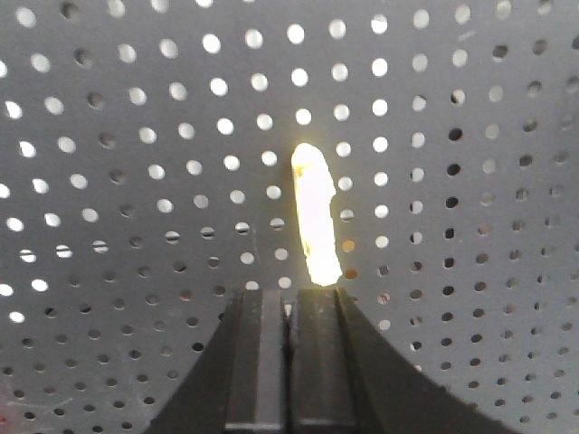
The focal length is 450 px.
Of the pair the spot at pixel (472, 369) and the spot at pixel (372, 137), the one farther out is the spot at pixel (472, 369).
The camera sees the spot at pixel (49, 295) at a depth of 209 mm.
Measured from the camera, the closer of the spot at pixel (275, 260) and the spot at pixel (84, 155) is the spot at pixel (84, 155).
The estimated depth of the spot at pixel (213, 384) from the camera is 75 mm.
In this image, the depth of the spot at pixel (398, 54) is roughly 177 mm.
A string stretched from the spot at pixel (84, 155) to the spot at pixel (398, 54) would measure 133 mm.
